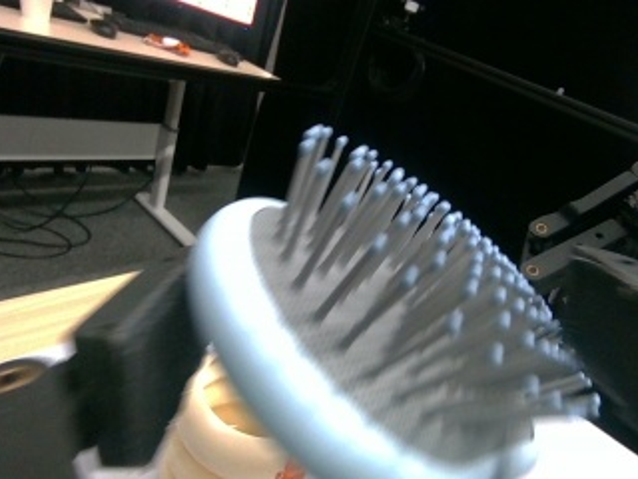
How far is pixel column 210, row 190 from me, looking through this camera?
approximately 226cm
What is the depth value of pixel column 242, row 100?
approximately 226cm
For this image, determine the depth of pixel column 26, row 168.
approximately 186cm
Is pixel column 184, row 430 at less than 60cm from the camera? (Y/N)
Y
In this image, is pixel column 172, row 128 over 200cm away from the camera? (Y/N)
N
